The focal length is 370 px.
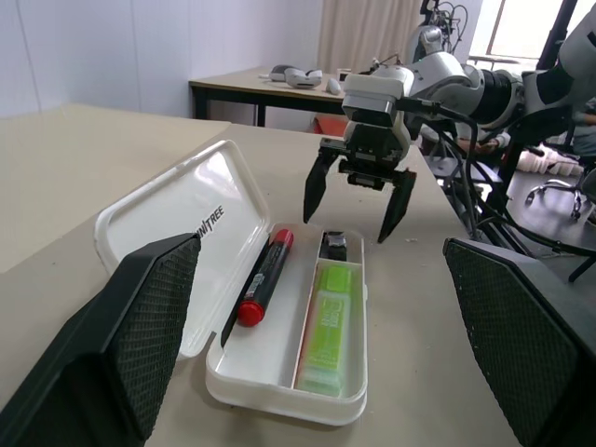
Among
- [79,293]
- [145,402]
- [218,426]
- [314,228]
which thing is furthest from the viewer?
[314,228]

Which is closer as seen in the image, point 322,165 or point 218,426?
point 218,426

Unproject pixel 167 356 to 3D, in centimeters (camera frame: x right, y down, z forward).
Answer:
(-2.8, 2.8, 7.9)

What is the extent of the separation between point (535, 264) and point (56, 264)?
335 mm

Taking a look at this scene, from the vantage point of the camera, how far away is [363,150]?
1.157 feet

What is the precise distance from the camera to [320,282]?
0.873 feet

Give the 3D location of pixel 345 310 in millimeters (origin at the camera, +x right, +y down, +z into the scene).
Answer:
(33, 57, 244)

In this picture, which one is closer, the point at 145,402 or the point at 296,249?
the point at 145,402

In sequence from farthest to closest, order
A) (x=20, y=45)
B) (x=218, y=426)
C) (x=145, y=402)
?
(x=20, y=45)
(x=218, y=426)
(x=145, y=402)

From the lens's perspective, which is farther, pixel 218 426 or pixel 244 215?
pixel 244 215

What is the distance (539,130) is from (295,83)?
1159mm

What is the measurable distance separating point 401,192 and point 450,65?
0.531ft

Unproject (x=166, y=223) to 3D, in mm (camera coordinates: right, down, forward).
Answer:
(-75, -1, 213)

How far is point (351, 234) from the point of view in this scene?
1.131ft

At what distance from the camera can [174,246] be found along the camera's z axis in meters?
0.086

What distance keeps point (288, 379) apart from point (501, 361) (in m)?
0.151

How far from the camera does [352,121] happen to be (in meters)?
0.337

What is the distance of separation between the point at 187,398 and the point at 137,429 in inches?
5.45

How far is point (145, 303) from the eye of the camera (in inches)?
2.65

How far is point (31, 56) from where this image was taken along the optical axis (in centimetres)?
74.4

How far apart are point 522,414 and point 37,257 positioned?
0.354 meters

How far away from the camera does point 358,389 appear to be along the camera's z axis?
198 mm

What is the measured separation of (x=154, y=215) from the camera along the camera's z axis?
0.204 metres
